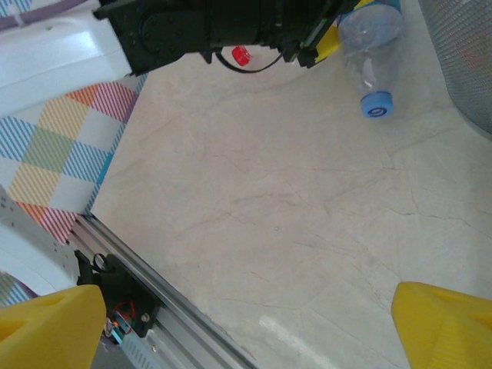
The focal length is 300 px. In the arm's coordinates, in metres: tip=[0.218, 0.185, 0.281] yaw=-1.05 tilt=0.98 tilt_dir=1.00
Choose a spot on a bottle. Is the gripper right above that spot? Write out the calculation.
Bottle: pixel (371, 30)
Spot straight below the gripper: (401, 300)
Offset right in the picture ≈ 0.033 m (as if seen from straight overhead; perspective puts the point's pixel left of the landing spot)
Offset up in the picture ≈ 0.280 m
Picture right, in the arm's axes = (cos(yaw), sin(yaw)) = (cos(-1.05), sin(-1.05)) = (0.498, -0.867)
Picture up, in the arm's axes = (-sin(yaw), cos(yaw)) = (0.867, 0.498)
Move = offset right × picture right + offset up × picture up = 0.033 × (0.498, -0.867) + 0.280 × (0.867, 0.498) = (0.259, 0.111) m
New position = tip + move = (0.218, 0.185) + (0.259, 0.111) = (0.477, 0.296) m
Length of the move = √(0.259² + 0.111²) = 0.282 m
Lined up (within 0.02 m)? 0.282 ≥ 0.02, so no
